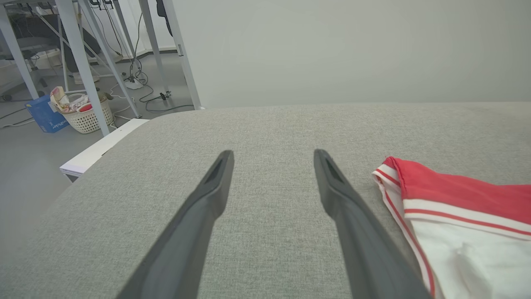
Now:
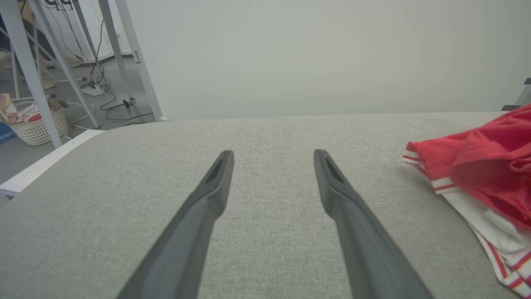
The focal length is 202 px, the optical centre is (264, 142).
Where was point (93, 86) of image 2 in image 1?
[132, 80]
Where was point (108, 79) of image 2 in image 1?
[145, 73]
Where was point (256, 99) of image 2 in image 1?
[290, 89]
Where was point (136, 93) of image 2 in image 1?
[171, 86]
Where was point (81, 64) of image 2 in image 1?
[121, 60]
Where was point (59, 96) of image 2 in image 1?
[102, 90]
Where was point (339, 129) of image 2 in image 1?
[379, 115]
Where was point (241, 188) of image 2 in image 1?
[287, 165]
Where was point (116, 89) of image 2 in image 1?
[153, 82]
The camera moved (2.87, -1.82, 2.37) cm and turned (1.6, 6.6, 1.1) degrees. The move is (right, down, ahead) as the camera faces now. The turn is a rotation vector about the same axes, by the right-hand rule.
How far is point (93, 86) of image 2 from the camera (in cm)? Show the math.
In image 1: (132, 80)
Lens distortion: too large to triangulate
Depth by eye ≈ 164.3 cm
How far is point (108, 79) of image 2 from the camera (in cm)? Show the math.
In image 1: (145, 73)
Lens distortion: small
Corrected for the turn = (145, 73) rotated by (-1.6, -6.6, -1.1) degrees = (111, 77)
Shift in x = 111 - 108 = 3 px, too small to triangulate
Depth by eye ≈ 188.1 cm
